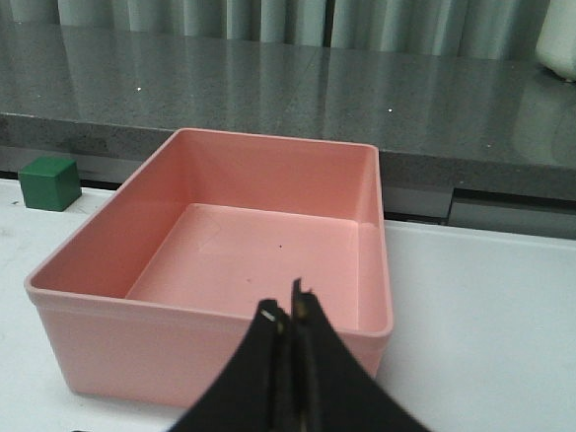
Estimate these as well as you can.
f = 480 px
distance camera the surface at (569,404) 385 mm
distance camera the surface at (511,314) 475 mm
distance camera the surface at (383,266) 349 mm
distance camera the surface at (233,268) 506 mm
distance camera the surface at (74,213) 592 mm
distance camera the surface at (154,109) 664 mm
